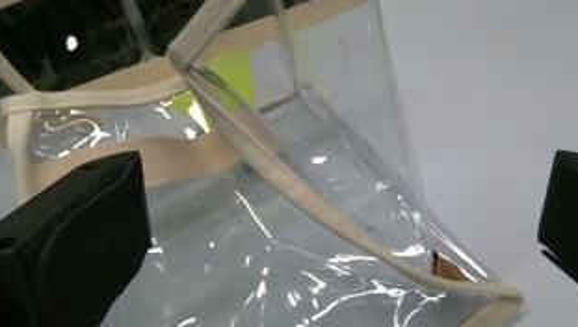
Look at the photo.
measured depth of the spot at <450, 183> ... 0.270 metres
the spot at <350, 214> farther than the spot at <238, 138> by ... 0.096 metres
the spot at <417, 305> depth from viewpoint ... 0.213 metres
